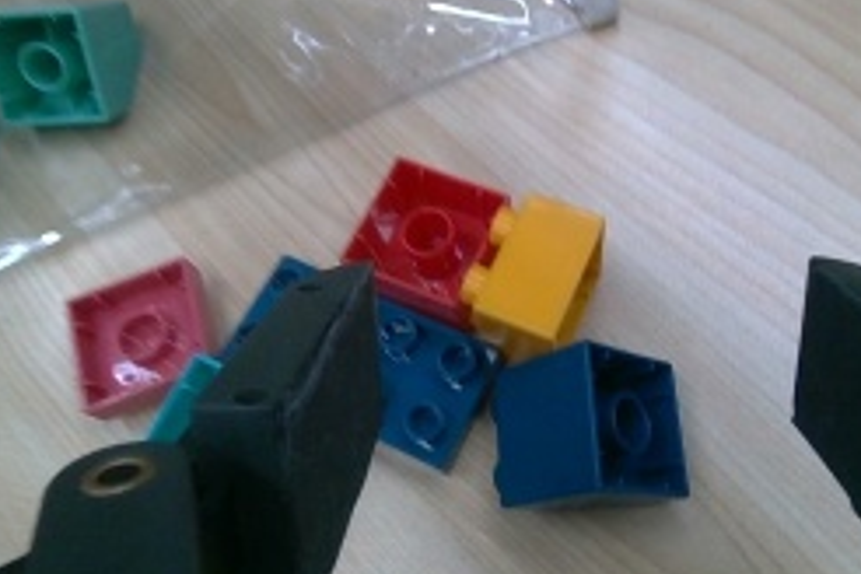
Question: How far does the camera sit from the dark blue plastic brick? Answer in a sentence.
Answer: Its depth is about 15.8 cm.

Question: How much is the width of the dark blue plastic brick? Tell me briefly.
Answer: Somewhere near 4.0 cm.

